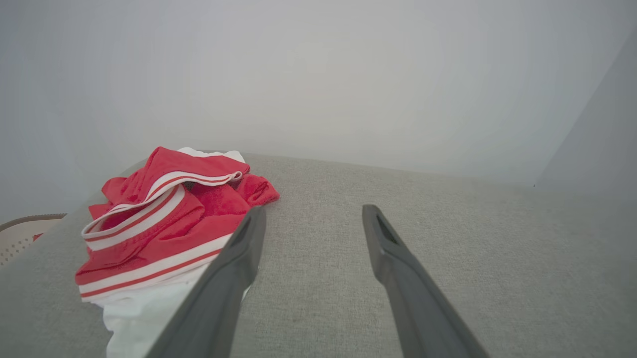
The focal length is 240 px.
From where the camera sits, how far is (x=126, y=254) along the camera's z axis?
0.193 meters

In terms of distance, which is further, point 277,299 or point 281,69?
point 281,69

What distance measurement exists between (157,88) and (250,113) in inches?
8.60

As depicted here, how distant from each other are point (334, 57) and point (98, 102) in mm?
573

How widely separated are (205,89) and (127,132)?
24.7 cm

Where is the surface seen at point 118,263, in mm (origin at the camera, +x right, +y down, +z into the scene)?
(-159, 74, 191)

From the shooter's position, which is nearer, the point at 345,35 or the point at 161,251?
the point at 161,251

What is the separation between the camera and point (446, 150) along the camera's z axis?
25.59 inches

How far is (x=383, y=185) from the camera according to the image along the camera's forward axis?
365 mm

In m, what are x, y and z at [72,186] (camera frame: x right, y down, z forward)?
(-0.721, 0.043, 0.696)

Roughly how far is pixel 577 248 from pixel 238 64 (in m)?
0.640

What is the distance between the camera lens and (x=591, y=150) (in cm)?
56.6

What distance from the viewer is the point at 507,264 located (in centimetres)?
25.2

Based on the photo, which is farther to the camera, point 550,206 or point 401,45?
point 401,45

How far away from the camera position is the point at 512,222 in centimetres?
30.8

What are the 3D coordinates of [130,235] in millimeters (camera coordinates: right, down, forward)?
(-151, 52, 195)

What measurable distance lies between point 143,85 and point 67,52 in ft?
0.552

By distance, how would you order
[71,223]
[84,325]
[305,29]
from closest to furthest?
[84,325] → [71,223] → [305,29]

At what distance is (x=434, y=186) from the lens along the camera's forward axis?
1.209 ft

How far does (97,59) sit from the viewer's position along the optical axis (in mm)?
522

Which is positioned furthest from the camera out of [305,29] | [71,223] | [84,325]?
[305,29]

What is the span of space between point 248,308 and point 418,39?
0.573 meters

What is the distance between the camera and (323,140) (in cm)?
63.2
